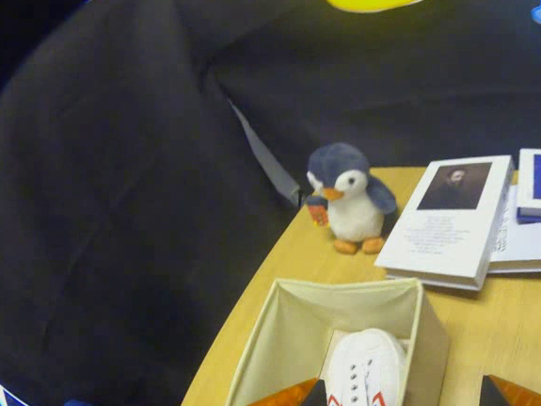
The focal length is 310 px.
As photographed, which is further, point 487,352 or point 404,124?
point 404,124

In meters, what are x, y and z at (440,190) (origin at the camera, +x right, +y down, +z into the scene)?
(0.287, -0.033, 0.474)

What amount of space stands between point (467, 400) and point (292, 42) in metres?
0.96

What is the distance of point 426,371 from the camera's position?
230mm

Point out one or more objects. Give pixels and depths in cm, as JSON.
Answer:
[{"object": "toy penguin", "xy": [350, 197], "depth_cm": 49.9}, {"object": "storage box", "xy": [428, 343], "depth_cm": 24.0}]

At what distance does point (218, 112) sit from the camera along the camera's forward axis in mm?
1101

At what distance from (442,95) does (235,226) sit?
859mm

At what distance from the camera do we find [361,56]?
0.65 meters

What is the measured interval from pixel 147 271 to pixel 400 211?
806 mm

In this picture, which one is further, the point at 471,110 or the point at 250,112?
the point at 250,112

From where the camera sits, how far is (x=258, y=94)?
993mm

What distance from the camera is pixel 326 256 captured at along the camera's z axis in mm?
634

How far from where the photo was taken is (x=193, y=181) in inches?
42.18

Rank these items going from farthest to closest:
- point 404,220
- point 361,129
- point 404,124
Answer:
point 361,129 > point 404,124 > point 404,220

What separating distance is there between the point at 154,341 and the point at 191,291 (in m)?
0.24

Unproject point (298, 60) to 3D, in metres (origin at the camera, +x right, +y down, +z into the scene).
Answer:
(0.029, -0.452, 0.786)

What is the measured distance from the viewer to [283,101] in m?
0.94

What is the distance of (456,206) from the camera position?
41.3cm
